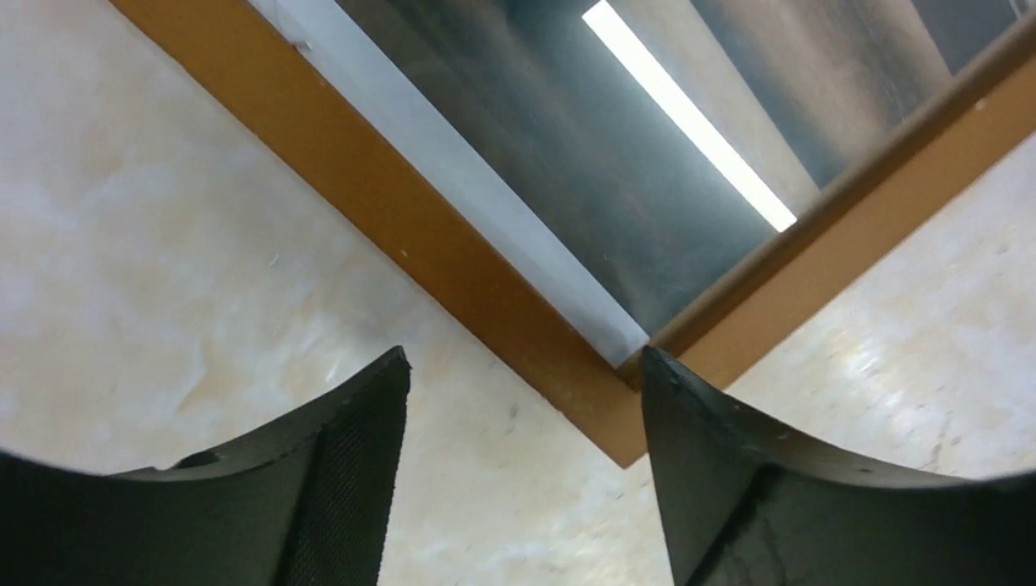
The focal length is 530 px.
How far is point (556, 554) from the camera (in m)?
0.197
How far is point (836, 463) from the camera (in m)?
0.080
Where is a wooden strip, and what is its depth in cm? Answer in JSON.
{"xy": [214, 33], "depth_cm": 12.4}
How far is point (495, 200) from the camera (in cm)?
14.7
